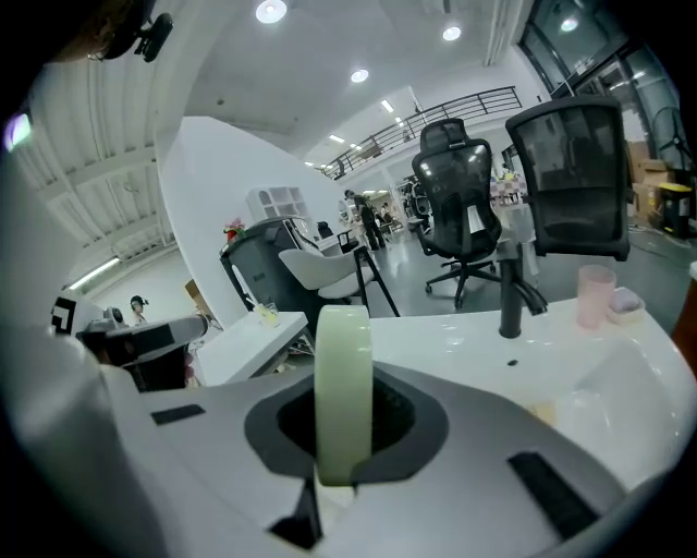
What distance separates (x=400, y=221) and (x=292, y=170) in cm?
374.9

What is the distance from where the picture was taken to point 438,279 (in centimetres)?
133.1

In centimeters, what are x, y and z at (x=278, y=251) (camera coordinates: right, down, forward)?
(-53.2, -18.9, 110.0)

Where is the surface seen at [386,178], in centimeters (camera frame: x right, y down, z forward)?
(112.8, -341.5, 507.5)

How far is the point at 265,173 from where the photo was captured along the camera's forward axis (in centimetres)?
244.9

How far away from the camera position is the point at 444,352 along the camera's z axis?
0.292 metres

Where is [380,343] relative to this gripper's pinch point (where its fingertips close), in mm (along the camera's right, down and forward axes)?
(75, 112, 283)

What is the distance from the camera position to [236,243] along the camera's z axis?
998 mm

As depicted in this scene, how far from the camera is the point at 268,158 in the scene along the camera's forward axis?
2529mm

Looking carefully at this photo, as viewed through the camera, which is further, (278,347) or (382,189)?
(382,189)

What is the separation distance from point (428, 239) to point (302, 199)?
2621 millimetres

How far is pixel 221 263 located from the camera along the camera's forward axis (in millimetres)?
1145

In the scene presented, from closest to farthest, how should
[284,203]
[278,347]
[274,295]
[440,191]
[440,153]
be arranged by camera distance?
[278,347] < [440,153] < [440,191] < [274,295] < [284,203]

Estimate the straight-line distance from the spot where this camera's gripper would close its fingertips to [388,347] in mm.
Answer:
301

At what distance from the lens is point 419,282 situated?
163.9cm

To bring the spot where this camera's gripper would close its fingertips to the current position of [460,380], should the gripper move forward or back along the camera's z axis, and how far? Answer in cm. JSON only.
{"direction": "forward", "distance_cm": 12.5}

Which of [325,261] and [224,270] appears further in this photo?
[224,270]

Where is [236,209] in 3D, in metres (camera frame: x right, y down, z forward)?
(-1.713, -1.001, 2.023)

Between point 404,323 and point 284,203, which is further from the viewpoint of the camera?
point 284,203

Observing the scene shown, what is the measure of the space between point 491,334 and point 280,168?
3774mm

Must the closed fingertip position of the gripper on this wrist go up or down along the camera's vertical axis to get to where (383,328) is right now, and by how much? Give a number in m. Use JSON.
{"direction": "down", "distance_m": 0.086}

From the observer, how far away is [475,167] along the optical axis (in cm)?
69.5

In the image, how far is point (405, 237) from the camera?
4.306 m

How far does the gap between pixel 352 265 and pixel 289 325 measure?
44.0cm

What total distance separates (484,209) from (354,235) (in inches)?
126.76

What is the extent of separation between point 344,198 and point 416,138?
121.35 inches

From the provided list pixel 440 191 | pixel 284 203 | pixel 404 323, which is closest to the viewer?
pixel 404 323
